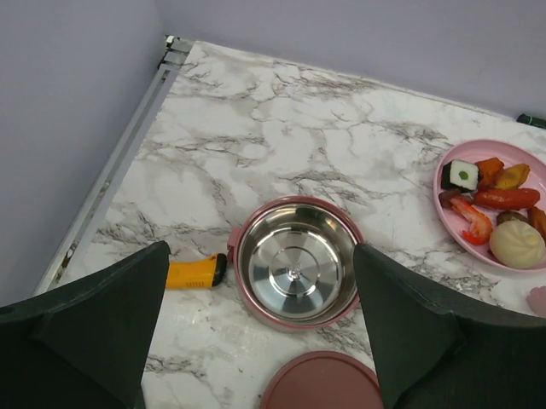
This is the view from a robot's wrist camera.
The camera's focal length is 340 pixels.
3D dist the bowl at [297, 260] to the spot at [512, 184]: 0.328 m
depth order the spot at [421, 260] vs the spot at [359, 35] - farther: the spot at [359, 35]
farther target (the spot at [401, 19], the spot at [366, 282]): the spot at [401, 19]
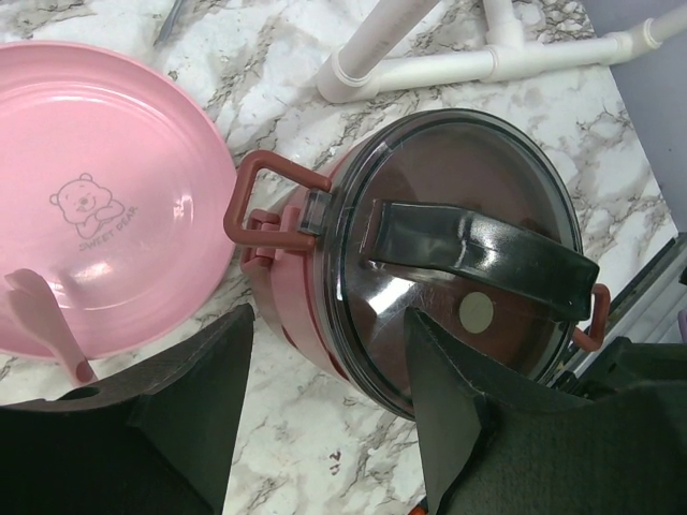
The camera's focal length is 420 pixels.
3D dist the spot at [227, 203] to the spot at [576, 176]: 0.392 m
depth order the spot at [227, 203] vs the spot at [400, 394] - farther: the spot at [227, 203]
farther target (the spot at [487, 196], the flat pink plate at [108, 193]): the flat pink plate at [108, 193]
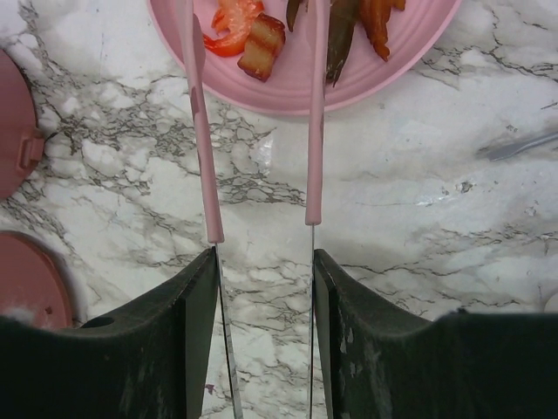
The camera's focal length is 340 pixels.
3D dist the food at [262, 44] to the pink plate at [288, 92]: 0.033 m
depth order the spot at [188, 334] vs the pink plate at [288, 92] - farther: the pink plate at [288, 92]
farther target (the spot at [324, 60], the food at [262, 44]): the food at [262, 44]
